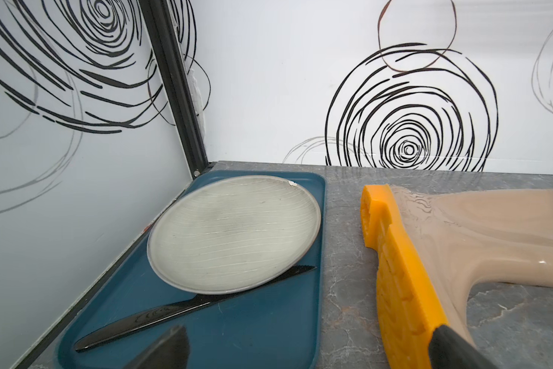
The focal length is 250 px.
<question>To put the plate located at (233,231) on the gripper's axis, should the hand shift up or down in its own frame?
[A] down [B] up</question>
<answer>[A] down</answer>
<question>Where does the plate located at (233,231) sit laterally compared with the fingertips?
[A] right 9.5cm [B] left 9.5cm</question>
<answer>[B] left 9.5cm</answer>
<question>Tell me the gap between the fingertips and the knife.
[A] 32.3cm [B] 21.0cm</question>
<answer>[B] 21.0cm</answer>
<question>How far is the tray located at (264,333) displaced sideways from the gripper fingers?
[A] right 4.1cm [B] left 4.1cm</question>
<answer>[B] left 4.1cm</answer>
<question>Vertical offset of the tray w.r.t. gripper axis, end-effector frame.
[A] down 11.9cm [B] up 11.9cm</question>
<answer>[A] down 11.9cm</answer>
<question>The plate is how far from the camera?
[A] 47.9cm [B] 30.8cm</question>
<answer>[B] 30.8cm</answer>
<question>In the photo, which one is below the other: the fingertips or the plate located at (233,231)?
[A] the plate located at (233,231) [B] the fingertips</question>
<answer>[B] the fingertips</answer>
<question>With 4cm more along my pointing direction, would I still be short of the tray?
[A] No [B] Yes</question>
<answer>[B] Yes</answer>
